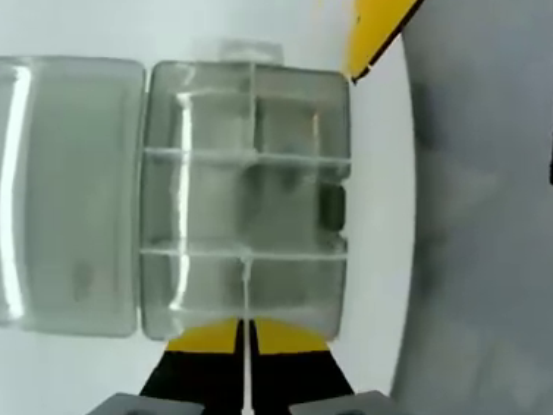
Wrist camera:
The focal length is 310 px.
<question>Given point (405, 362) and point (25, 248), return the one closer to the camera.</question>
<answer>Point (25, 248) is in front.</answer>
<question>please estimate depth for point (433, 247)</question>
<answer>About 10.0 inches from the camera.</answer>
<question>I want to know how far point (74, 226) is from the camera.</question>
<answer>Maybe 5.9 inches.</answer>
<question>From the camera, how far is point (272, 100)?</question>
<answer>7.2 inches or so.</answer>
<question>How far is point (229, 307) to point (25, 248)?</question>
<answer>Roughly 5.5 inches in a straight line.</answer>
<question>Let me know the depth of point (85, 85).</question>
<answer>Its depth is about 5.9 inches.</answer>
<question>Give the depth of point (229, 307) relative to the camera.</question>
<answer>Depth: 8.3 inches.</answer>
